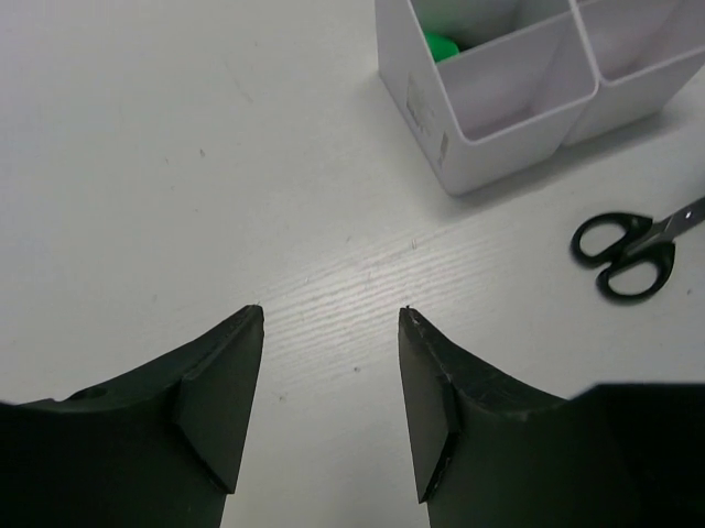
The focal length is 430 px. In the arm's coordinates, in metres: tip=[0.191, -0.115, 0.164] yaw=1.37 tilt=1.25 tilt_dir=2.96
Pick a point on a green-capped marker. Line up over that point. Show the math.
Green-capped marker: at (442, 46)
Spot straight below the gripper: (348, 374)
Error right in the picture ≈ 0.066 m
Error up in the picture ≈ 0.206 m
Picture right, in the arm's axes = (cos(yaw), sin(yaw)) = (cos(1.37), sin(1.37)) = (0.199, 0.980)
Picture up, in the arm's axes = (-sin(yaw), cos(yaw)) = (-0.980, 0.199)
Move = error right · picture right + error up · picture up = 0.066 · (0.199, 0.980) + 0.206 · (-0.980, 0.199) = (-0.189, 0.106) m
Target = tip + move = (0.191, -0.115) + (-0.189, 0.106) = (0.002, -0.009) m
Distance to move = √((-0.189)² + 0.106²) = 0.217 m
Lined up before the move (within 0.02 m)? 0.217 ≥ 0.02, so no
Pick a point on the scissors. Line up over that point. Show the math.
Scissors: at (647, 241)
Spot straight below the gripper: (348, 374)
Error right in the picture ≈ 0.208 m
Error up in the picture ≈ 0.087 m
Picture right, in the arm's axes = (cos(yaw), sin(yaw)) = (cos(1.37), sin(1.37)) = (0.199, 0.980)
Picture up, in the arm's axes = (-sin(yaw), cos(yaw)) = (-0.980, 0.199)
Move = error right · picture right + error up · picture up = 0.208 · (0.199, 0.980) + 0.087 · (-0.980, 0.199) = (-0.044, 0.221) m
Target = tip + move = (0.191, -0.115) + (-0.044, 0.221) = (0.147, 0.106) m
Distance to move = √((-0.044)² + 0.221²) = 0.225 m
Lined up before the move (within 0.02 m)? 0.225 ≥ 0.02, so no
